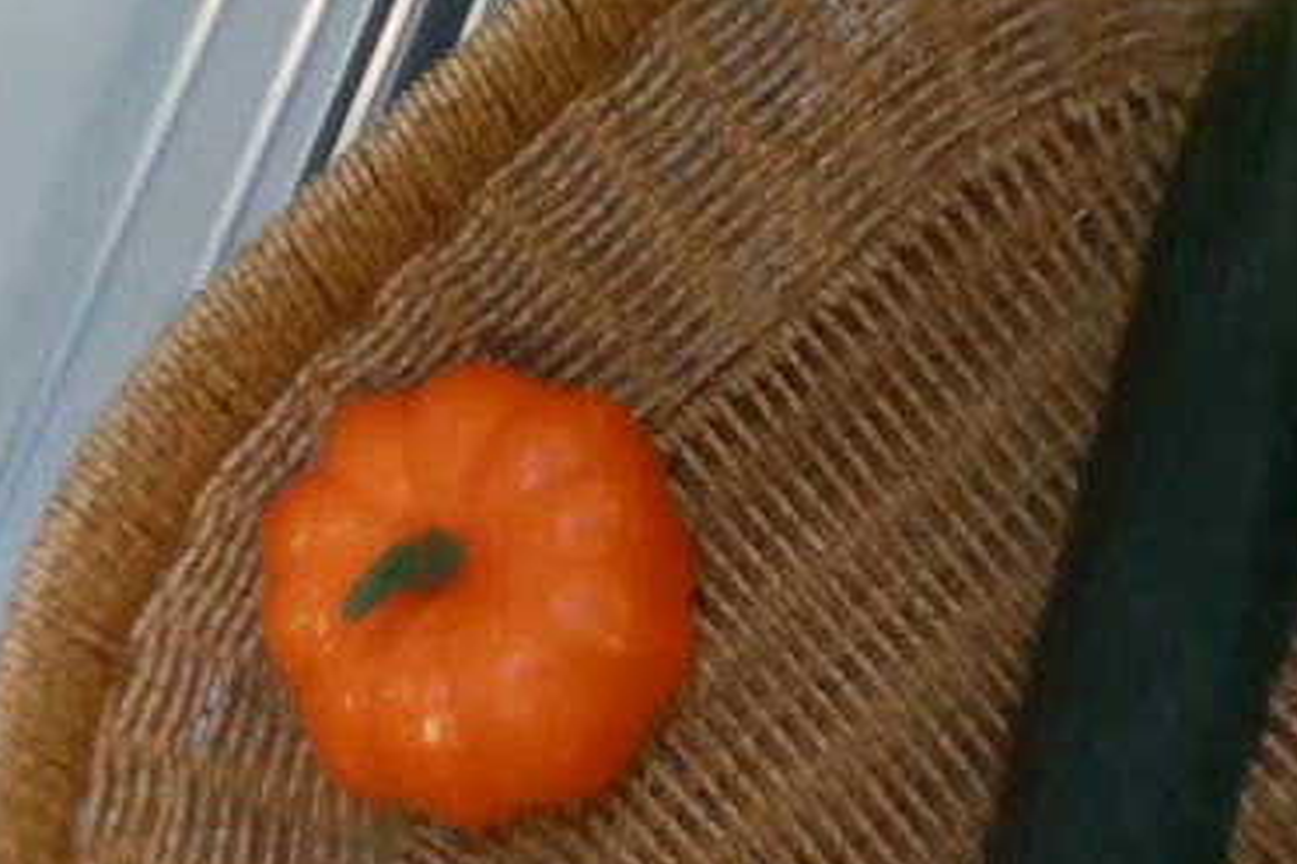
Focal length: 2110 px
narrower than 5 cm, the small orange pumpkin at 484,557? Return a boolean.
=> false
